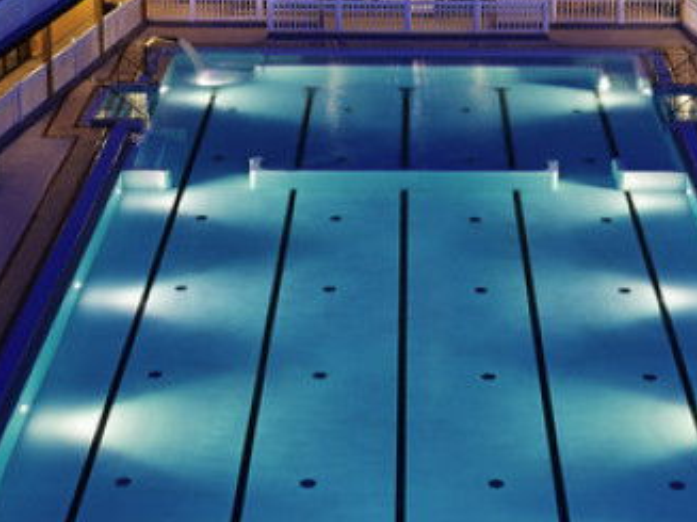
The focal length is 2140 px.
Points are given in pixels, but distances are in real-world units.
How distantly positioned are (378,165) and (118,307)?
7.88 meters

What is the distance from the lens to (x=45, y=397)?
28892 mm

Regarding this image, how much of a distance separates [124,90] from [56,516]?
1694cm

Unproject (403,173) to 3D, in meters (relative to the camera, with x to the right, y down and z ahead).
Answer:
(0.99, -1.55, 38.00)

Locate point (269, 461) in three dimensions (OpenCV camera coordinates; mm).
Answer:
(-986, 2508, 26884)

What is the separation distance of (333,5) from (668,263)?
16.0m

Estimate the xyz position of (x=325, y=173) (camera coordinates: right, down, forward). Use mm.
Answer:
(-414, -1553, 38024)

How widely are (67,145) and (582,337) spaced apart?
482 inches

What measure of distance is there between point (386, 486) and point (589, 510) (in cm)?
250

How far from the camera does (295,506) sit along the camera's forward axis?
25650 mm

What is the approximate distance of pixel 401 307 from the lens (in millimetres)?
32223

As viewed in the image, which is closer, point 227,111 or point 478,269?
point 478,269

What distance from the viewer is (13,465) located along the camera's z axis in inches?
1054

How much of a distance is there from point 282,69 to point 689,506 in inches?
861

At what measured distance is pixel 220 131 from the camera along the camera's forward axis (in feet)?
135

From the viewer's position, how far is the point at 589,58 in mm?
45277

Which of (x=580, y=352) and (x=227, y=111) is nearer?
(x=580, y=352)

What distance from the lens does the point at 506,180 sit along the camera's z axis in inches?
1498

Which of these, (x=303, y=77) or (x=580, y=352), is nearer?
(x=580, y=352)

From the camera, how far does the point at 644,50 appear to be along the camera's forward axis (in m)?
45.8

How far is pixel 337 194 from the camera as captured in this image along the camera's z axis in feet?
124
